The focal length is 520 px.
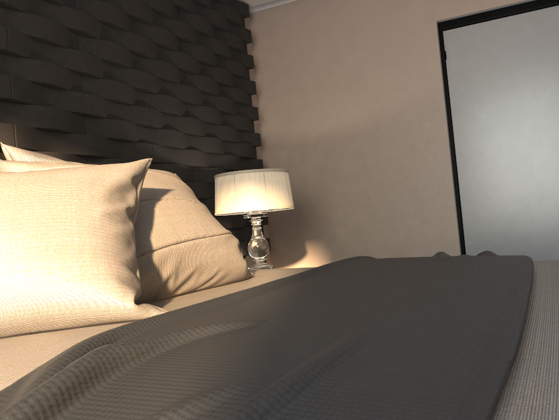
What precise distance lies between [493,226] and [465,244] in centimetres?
23

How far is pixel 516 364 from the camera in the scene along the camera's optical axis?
63 centimetres

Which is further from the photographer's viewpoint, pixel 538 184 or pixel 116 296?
pixel 538 184

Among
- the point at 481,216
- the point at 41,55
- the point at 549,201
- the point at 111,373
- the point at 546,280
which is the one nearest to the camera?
the point at 111,373

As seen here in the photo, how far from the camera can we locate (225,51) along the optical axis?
3.71 meters

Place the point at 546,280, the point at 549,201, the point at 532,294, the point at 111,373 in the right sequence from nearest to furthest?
1. the point at 111,373
2. the point at 532,294
3. the point at 546,280
4. the point at 549,201

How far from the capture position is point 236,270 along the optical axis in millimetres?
1633

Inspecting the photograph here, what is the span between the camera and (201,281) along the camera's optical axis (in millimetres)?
1528

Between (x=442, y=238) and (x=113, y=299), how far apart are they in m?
2.84

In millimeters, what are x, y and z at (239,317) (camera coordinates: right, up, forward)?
(-67, -184, 918)

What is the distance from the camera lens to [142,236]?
1395mm

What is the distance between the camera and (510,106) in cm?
334

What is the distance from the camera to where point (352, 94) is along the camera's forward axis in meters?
3.83

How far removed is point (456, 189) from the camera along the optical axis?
3.52m

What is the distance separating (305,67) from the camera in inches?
158

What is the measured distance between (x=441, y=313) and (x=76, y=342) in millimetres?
634

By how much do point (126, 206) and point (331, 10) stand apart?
10.2 feet

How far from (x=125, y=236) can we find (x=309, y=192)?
287cm

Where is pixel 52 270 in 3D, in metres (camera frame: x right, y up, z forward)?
(-0.43, -0.12, 1.07)

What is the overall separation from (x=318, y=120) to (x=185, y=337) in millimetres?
3319

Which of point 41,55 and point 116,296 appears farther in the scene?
point 41,55

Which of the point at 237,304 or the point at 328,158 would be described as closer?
the point at 237,304

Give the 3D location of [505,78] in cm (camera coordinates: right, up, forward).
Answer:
(151, 88, 335)
